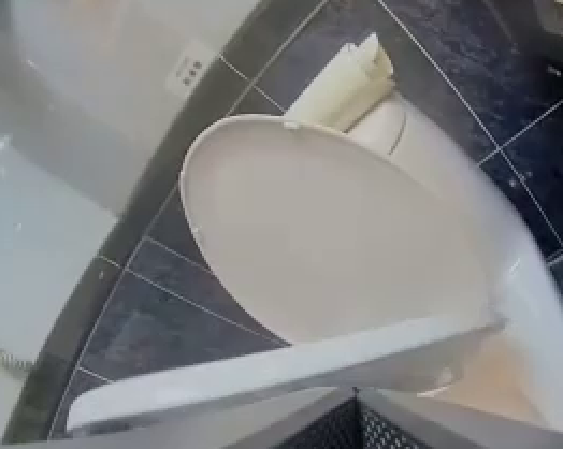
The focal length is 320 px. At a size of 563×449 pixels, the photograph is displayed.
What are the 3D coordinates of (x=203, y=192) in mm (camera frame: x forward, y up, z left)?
(436, 42, 105)

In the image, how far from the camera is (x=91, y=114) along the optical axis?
0.59 metres

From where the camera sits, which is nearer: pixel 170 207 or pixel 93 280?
pixel 93 280

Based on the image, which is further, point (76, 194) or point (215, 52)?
point (76, 194)

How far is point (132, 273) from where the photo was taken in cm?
70.9

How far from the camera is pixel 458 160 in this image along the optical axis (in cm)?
42.7

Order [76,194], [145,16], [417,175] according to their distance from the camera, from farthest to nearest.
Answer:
[76,194] > [145,16] > [417,175]

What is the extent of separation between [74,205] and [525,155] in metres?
0.96

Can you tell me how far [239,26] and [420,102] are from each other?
0.31 meters

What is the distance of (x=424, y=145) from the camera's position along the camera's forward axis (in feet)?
1.30

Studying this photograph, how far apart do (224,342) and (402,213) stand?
1.837 feet

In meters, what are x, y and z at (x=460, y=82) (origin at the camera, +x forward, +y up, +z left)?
(0.453, 0.239, -0.286)

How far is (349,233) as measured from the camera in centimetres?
40.4

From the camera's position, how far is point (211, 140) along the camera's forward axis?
15.35 inches

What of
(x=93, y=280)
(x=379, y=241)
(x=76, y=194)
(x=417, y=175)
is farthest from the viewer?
(x=76, y=194)

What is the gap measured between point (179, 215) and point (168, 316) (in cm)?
22.1

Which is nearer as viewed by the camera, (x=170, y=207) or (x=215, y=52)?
(x=215, y=52)

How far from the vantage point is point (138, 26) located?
1.559 ft

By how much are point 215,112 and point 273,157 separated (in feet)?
0.78

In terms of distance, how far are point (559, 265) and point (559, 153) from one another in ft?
1.13

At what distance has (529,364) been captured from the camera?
31.4cm

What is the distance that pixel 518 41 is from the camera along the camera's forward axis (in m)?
0.39

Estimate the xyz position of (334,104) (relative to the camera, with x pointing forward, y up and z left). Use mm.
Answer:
(425, 166, -68)
